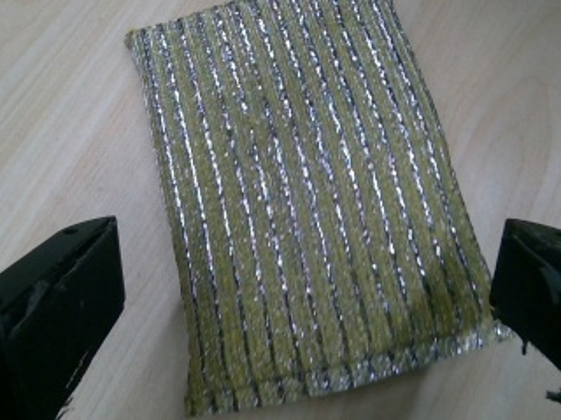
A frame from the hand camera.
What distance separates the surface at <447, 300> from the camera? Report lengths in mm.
roughly 111 millimetres
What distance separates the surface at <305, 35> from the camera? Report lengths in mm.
roughly 133 millimetres
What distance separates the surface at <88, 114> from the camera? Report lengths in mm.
roughly 131 millimetres
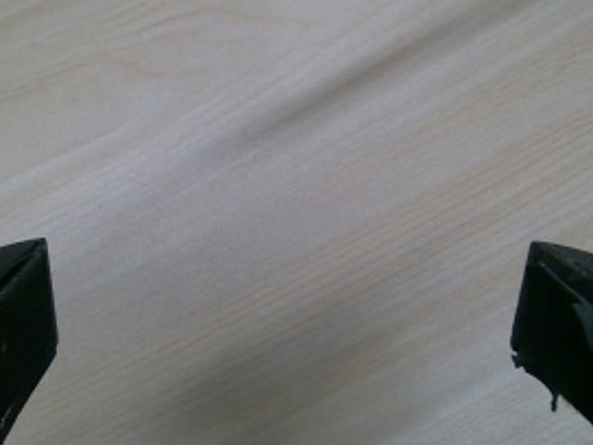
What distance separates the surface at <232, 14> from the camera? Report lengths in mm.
roughly 165 millimetres
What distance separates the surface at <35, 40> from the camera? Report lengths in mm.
roughly 159 millimetres
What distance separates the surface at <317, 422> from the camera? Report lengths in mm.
roughly 132 millimetres
